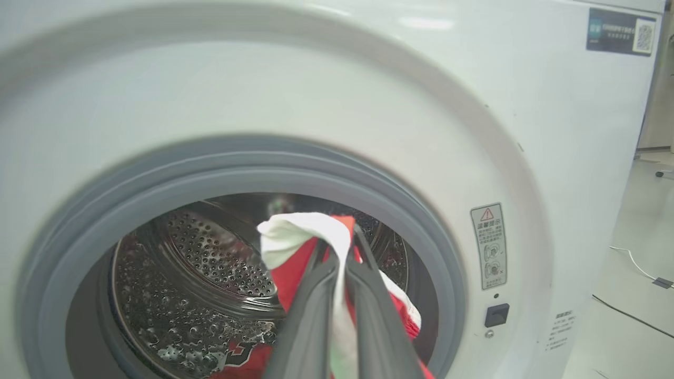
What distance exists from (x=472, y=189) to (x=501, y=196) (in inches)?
0.99

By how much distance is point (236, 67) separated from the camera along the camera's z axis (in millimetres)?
114

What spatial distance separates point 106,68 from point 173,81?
27 millimetres

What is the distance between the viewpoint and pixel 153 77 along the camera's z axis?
109 mm

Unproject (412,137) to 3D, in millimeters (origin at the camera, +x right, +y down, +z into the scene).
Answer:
(44, -30, 147)

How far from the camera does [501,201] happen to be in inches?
6.99

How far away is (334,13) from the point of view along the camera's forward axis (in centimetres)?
11.3

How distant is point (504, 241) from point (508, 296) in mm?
54

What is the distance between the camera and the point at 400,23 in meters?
0.12

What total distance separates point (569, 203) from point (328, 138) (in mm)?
175

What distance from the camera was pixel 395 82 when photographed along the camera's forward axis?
13.2 centimetres

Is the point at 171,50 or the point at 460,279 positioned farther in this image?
the point at 460,279

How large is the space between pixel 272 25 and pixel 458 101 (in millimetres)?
104

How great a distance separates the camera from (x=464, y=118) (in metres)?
0.15

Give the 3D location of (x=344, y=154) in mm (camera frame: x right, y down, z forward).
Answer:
(5, -19, 141)

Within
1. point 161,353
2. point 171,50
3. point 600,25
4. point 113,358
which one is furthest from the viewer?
point 161,353

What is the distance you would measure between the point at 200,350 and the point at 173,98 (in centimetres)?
32.5

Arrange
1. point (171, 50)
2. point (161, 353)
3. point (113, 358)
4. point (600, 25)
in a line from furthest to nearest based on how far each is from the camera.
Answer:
point (161, 353) → point (113, 358) → point (600, 25) → point (171, 50)

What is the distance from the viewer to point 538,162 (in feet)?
0.52

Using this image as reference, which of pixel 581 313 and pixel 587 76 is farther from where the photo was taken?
pixel 581 313

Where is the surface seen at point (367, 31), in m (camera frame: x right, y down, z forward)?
(0.015, -0.075, 0.119)

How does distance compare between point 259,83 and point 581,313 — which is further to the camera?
point 581,313

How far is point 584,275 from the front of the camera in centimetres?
19.9
